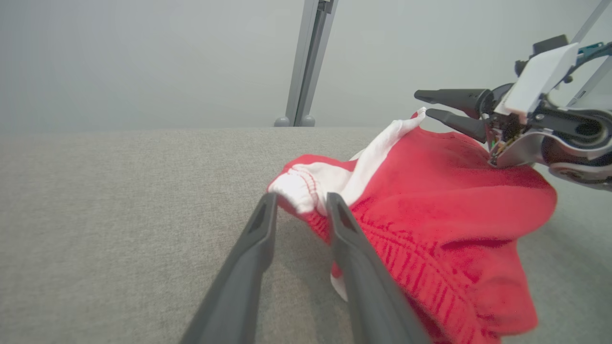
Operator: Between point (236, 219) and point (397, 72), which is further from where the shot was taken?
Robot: Point (397, 72), I'd say.
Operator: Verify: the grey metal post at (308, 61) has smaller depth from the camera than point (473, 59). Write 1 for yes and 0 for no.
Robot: 1
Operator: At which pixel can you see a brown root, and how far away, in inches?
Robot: I don't see the brown root anywhere in the frame.
